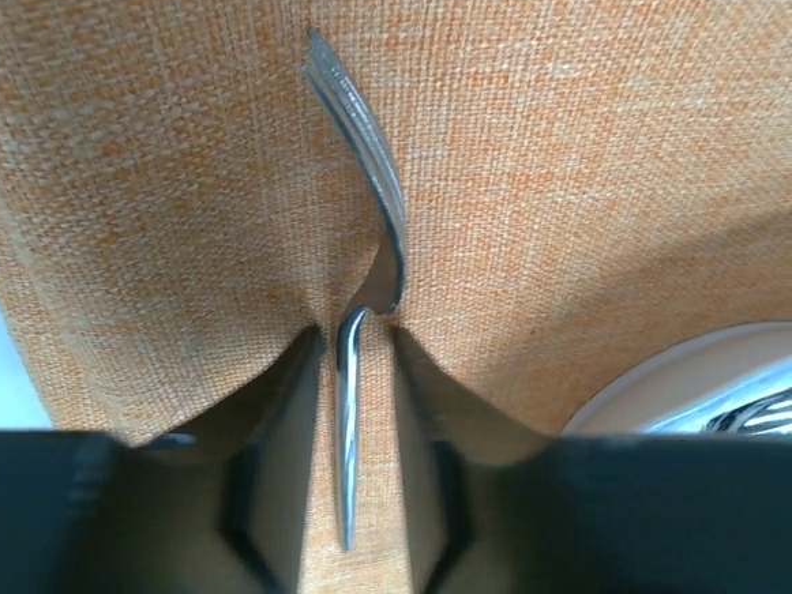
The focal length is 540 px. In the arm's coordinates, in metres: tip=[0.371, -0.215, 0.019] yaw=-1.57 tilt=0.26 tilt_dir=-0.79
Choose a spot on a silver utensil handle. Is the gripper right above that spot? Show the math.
Silver utensil handle: at (348, 334)
Spot straight below the gripper: (353, 336)
Offset right in the picture: about -0.002 m
Offset up in the picture: about 0.004 m
Picture right, in the arm's axes = (cos(yaw), sin(yaw)) = (cos(-1.57), sin(-1.57)) = (0.001, -1.000)
Picture up, in the arm's axes = (-sin(yaw), cos(yaw)) = (1.000, 0.001)
Move = offset right * picture right + offset up * picture up = -0.002 * (0.001, -1.000) + 0.004 * (1.000, 0.001) = (0.004, 0.002) m
Target = tip + move = (0.371, -0.215) + (0.004, 0.002) = (0.375, -0.213) m
Distance to move = sqrt(0.004^2 + 0.002^2) = 0.004 m
Lined up (within 0.02 m)? 0.004 < 0.02, so yes
